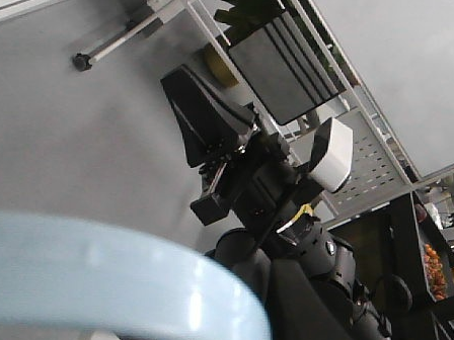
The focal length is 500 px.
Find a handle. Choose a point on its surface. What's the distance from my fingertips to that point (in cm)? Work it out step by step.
Where the fingertips would meet: at (268, 296), depth ≈ 12.0 cm
Handle: at (107, 284), depth ≈ 6.1 cm
Forward = object depth - fingertip depth = 6.1 - 12.0 = -5.9 cm
Right of the fingertips ≈ -2.0 cm
Down from the fingertips ≈ -1.6 cm
Straight-line distance = √(forward² + right² + down²) = √((-5.9)² + (-2.0)² + (-1.6)²) = 6.4 cm
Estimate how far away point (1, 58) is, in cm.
155.8
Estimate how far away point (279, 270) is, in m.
0.112
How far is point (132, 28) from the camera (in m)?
2.160
